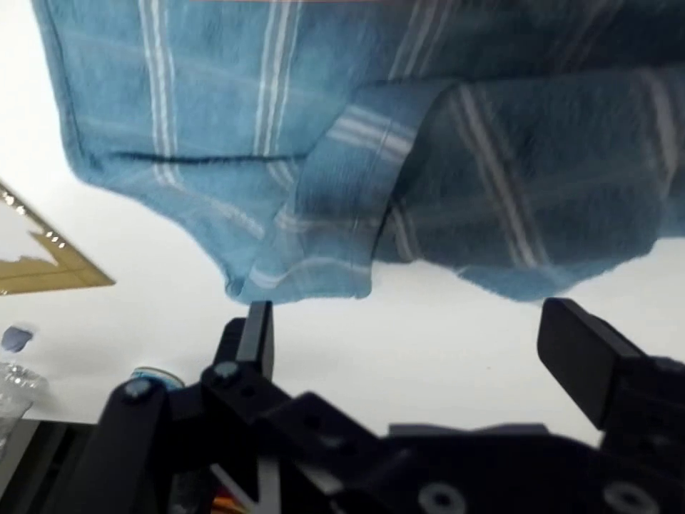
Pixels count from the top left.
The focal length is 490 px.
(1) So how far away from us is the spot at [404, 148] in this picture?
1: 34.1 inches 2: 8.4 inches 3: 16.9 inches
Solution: 2
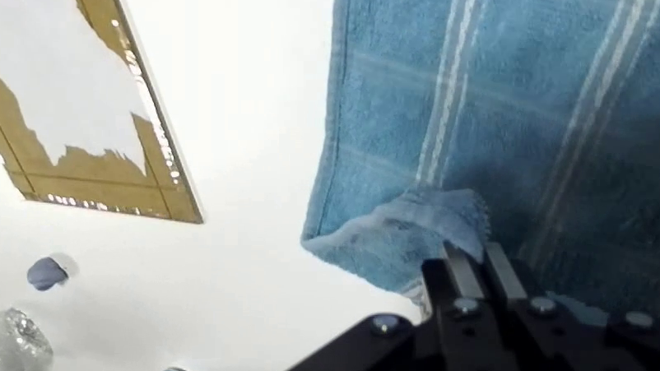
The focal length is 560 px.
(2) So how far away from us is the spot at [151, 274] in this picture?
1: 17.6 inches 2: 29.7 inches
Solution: 1
